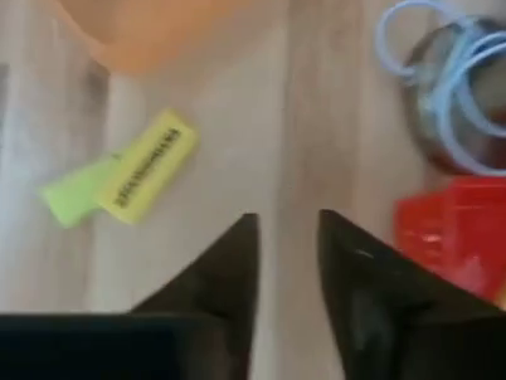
**Tell me the width of the small yellow block at [152, 161] in the real world.**
23 mm

**Compute the real length of the small yellow block at [152, 161].**
54 mm

**Give me the range from the camera to the small yellow block at [152, 161].**
188 mm

